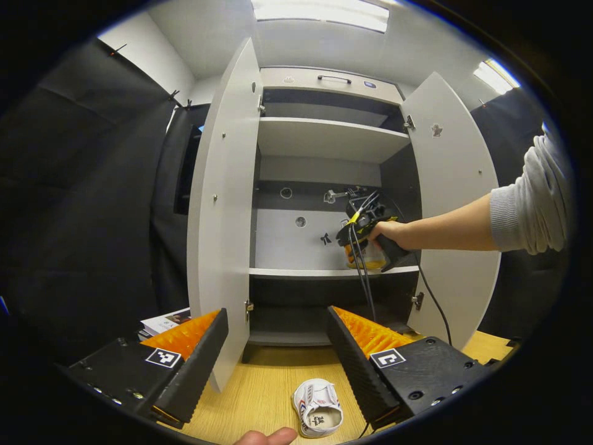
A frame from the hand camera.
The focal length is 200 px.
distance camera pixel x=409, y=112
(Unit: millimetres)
approx. 461mm
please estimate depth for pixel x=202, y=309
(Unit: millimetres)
approx. 178mm
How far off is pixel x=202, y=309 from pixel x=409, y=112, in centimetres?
approx. 74.5cm
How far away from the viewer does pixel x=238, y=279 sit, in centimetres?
approx. 32.9cm
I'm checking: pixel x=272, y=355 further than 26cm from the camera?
yes
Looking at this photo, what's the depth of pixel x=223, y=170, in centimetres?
approx. 24.3cm
